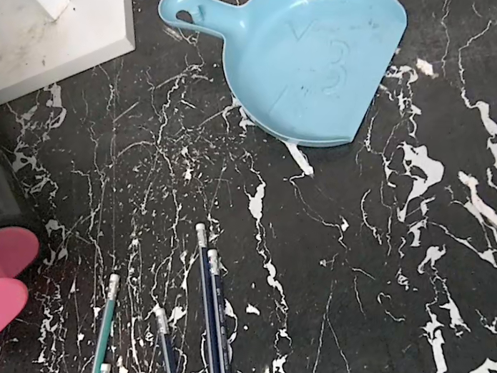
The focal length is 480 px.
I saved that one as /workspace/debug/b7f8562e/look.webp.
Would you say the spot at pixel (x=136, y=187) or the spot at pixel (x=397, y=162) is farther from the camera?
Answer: spot at pixel (x=136, y=187)
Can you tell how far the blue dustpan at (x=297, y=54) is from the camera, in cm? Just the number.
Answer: 41.3
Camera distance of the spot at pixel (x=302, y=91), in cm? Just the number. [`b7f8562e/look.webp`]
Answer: 39.7
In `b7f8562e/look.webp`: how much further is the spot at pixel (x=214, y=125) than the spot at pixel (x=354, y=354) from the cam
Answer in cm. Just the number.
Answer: 11.9
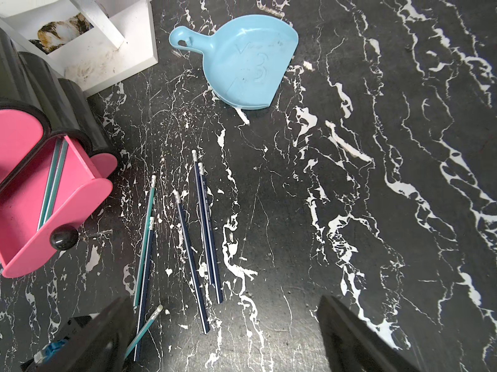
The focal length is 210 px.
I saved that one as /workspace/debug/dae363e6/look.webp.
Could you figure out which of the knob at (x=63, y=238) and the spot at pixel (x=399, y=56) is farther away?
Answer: spot at pixel (x=399, y=56)
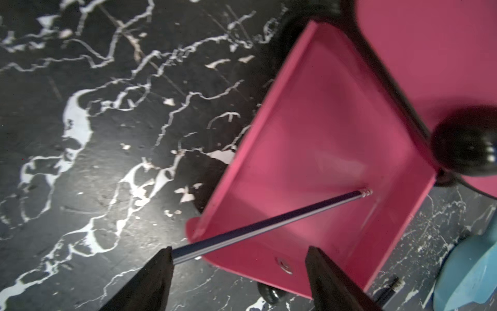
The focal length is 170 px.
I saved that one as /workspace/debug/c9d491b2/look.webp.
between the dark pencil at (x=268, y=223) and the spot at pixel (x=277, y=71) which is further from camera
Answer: spot at pixel (x=277, y=71)
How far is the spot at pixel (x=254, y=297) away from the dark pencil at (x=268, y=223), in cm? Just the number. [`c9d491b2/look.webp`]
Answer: 10.7
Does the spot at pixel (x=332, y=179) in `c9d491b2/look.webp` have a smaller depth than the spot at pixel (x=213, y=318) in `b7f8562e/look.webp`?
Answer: Yes.
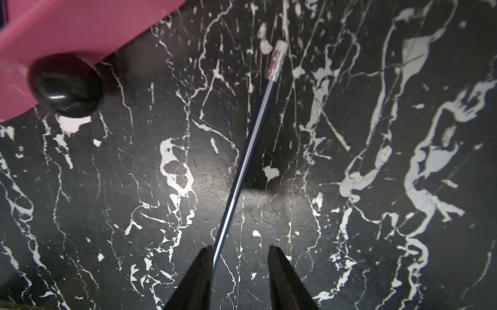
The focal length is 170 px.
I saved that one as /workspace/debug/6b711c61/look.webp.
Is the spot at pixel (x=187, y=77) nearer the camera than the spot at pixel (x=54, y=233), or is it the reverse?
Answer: spot at pixel (x=187, y=77)
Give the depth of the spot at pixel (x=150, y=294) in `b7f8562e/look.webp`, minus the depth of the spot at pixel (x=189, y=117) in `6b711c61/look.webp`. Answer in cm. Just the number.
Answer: 25.6
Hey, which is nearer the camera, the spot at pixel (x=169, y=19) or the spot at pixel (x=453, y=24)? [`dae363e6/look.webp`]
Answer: spot at pixel (x=453, y=24)
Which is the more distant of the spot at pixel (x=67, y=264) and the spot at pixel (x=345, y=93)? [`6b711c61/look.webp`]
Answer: spot at pixel (x=67, y=264)
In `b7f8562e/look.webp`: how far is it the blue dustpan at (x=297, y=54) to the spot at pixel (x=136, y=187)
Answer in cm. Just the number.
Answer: 17.1
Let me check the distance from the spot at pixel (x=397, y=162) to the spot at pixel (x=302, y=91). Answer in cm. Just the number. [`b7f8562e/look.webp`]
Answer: 9.9
